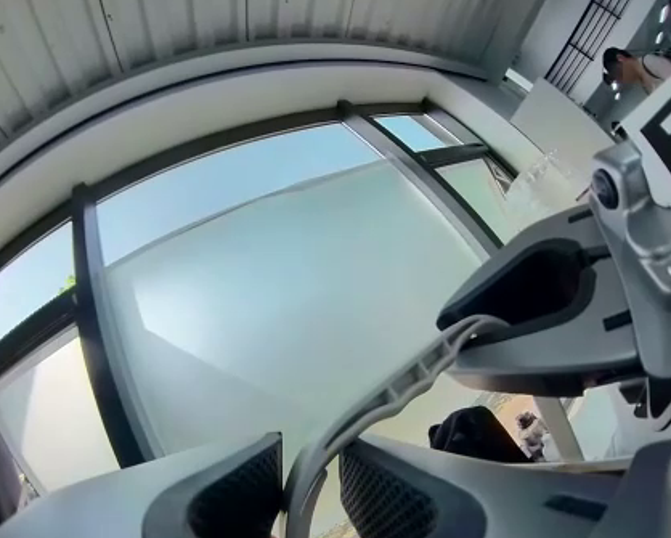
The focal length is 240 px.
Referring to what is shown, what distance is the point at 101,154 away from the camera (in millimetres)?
886

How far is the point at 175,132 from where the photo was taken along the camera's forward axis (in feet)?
3.613

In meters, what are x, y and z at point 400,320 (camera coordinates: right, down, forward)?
(0.255, 0.194, 0.919)

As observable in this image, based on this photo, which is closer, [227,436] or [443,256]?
[227,436]

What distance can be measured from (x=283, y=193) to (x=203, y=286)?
589mm

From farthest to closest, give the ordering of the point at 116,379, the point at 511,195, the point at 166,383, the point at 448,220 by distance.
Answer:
the point at 448,220, the point at 511,195, the point at 166,383, the point at 116,379

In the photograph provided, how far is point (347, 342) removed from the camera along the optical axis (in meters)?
0.829

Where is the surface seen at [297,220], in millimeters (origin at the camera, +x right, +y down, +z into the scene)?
(-164, -217, 1079)

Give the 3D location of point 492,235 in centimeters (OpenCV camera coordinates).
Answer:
(77.3, -18.7, 113.5)

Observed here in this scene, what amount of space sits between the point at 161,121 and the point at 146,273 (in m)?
0.822

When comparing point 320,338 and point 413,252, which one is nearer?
point 320,338

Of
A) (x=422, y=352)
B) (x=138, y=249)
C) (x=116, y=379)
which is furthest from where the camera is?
(x=138, y=249)

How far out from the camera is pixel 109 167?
3.155ft

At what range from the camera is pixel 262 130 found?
4.506 ft

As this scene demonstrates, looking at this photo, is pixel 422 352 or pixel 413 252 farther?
pixel 413 252

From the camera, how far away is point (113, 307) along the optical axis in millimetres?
708

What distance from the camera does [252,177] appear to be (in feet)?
3.922

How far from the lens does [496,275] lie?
133 mm

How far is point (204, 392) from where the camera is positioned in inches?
25.21

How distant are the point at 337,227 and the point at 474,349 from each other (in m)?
1.015

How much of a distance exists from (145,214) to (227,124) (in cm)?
70.2

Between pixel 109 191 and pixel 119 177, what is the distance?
0.318 feet

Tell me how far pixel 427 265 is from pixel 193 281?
99.5 cm
